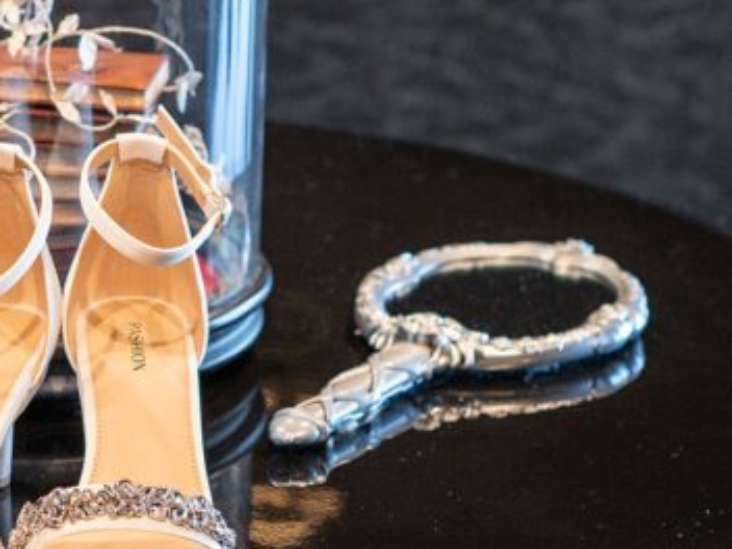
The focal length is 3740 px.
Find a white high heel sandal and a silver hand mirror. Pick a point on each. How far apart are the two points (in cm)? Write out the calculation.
White high heel sandal: pixel (134, 406), depth ~ 145.8 cm
Silver hand mirror: pixel (458, 342), depth ~ 159.1 cm
Difference across the image ~ 14.3 cm
Depth difference = 159.1 - 145.8 = 13.3 cm
Distance = sqrt(difference across the image**2 + depth difference**2) = sqrt(14.3**2 + 13.3**2) = 19.5 cm
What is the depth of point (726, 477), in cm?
147.5
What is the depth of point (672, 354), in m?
1.612
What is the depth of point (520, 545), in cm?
141.2
